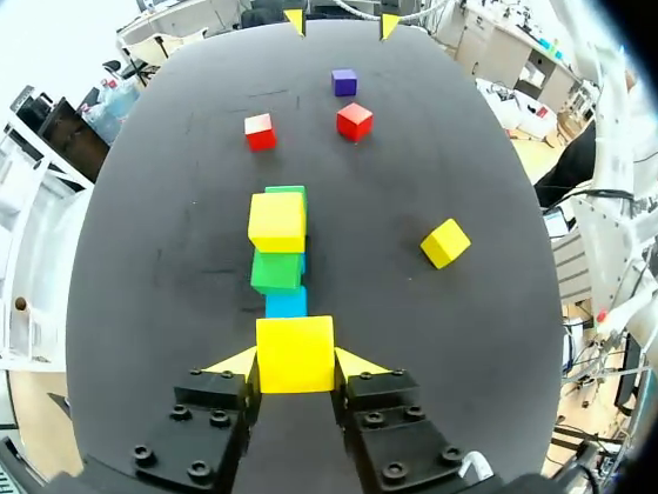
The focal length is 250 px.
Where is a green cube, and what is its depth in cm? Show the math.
Location: (275, 274)
Endpoints: (251, 271), (299, 275)
Size in pixels = √((299 - 251)² + (275 - 271)²) = 48 px
Real size ≈ 3.3 cm
Depth = focal length × real size / size in pixels = 250 × 3.3 / 48 = 17.2 cm
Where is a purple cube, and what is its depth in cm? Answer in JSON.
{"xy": [343, 78], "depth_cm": 26.4}
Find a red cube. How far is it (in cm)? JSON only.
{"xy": [353, 119], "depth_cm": 23.9}
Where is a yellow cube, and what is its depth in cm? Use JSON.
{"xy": [296, 346], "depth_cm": 10.5}
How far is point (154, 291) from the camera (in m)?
0.234
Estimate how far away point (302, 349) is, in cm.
10.4
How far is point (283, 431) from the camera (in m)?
0.181
